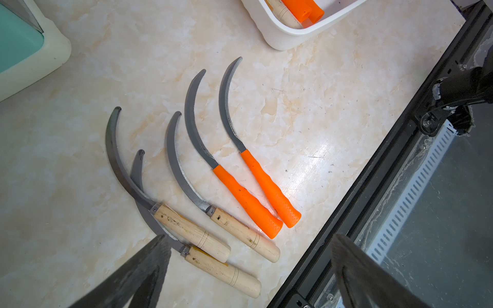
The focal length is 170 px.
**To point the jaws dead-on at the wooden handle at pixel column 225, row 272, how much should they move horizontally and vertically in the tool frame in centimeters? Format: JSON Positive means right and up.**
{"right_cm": -3.5, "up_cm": -18.6}

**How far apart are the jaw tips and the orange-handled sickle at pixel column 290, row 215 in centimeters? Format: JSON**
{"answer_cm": 21.3}

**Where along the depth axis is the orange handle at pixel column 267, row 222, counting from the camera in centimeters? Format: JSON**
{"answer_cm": 28.1}

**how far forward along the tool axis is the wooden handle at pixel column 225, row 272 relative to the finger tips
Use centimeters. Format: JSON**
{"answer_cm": 9.0}

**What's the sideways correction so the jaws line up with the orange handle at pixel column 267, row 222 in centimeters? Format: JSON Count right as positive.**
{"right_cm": 3.2}

